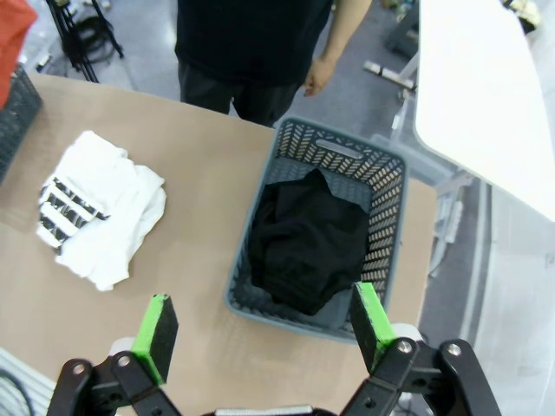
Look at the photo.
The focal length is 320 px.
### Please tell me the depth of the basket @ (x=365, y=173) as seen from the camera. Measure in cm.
55.7 centimetres

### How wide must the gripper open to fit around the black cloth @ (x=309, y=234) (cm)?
16.4 centimetres

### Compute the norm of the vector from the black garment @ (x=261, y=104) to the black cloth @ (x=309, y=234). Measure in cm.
59.4 centimetres

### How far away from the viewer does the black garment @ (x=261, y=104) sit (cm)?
87.9 centimetres

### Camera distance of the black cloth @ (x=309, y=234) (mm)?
405 millimetres

